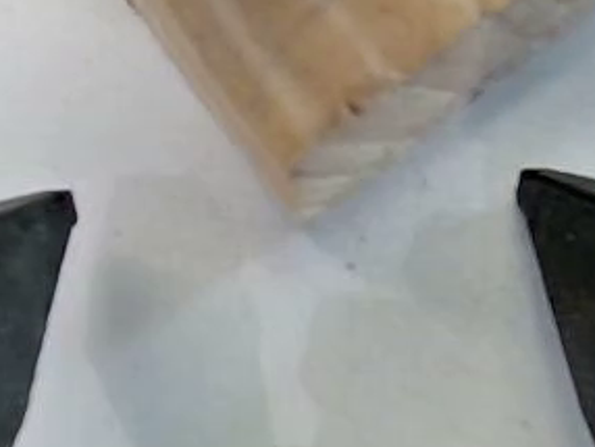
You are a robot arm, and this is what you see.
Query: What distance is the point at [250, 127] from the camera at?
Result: 3.4 in
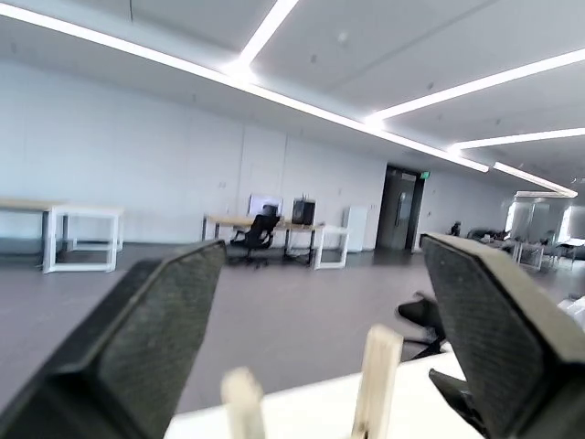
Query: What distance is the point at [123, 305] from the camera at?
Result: 2.1 in
